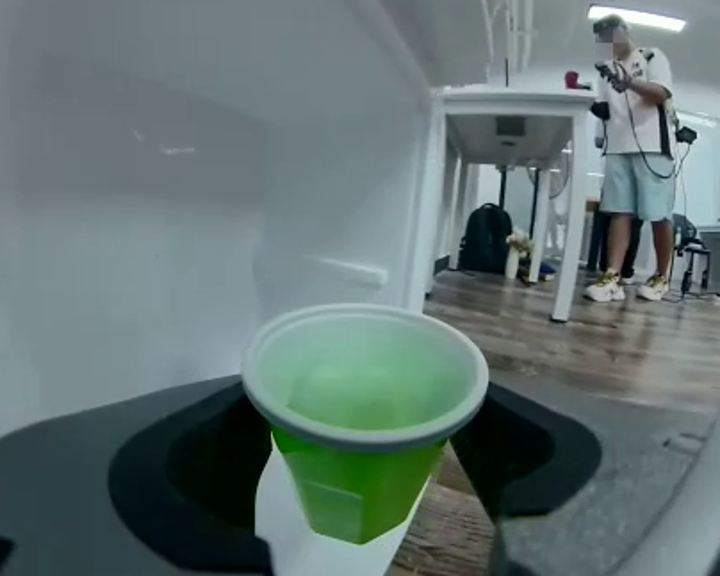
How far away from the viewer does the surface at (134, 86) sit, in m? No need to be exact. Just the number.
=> 0.11
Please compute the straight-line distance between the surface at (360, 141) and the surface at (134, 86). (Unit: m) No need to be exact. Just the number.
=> 0.17
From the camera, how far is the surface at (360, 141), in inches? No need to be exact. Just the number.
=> 7
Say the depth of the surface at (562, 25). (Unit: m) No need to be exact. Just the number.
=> 2.12
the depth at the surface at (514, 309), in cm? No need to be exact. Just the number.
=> 93
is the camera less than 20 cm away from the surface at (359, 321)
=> yes
